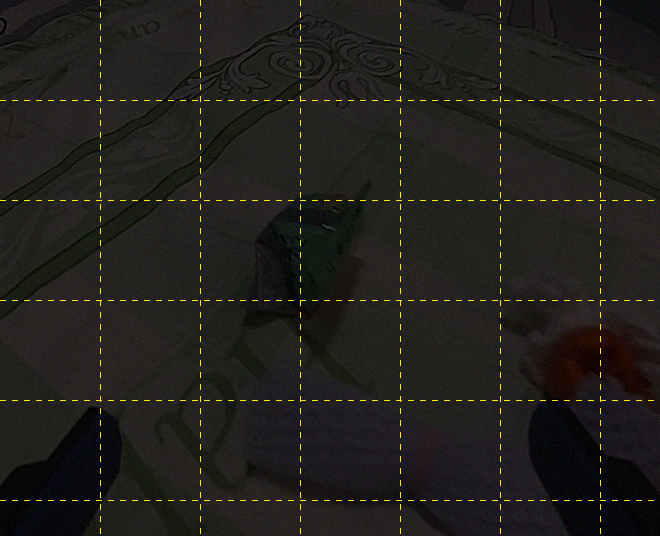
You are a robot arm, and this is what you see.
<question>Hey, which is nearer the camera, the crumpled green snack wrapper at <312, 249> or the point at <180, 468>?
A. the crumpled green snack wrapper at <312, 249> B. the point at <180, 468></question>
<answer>B. the point at <180, 468></answer>
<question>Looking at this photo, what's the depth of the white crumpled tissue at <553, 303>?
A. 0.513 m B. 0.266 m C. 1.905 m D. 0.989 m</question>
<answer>B. 0.266 m</answer>
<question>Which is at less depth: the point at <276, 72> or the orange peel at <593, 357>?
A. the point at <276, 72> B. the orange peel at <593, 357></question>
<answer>B. the orange peel at <593, 357></answer>
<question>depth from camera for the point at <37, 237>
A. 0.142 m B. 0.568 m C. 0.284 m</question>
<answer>C. 0.284 m</answer>
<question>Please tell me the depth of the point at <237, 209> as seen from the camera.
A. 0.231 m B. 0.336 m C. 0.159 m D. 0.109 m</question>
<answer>B. 0.336 m</answer>
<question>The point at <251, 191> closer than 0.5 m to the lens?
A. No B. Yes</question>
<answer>B. Yes</answer>
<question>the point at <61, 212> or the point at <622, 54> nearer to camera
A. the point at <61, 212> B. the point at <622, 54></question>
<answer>A. the point at <61, 212></answer>
